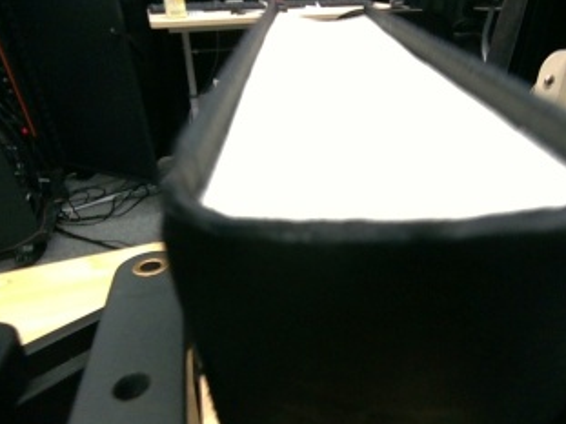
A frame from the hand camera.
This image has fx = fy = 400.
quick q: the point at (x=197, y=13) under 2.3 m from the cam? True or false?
True
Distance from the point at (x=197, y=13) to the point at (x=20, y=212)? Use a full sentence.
The 3D distance between the point at (x=20, y=212) and the point at (x=197, y=13) comes to 0.88 m.
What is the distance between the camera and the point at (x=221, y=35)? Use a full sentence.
Along the camera's viewing axis, the point at (x=221, y=35) is 1.71 m out.
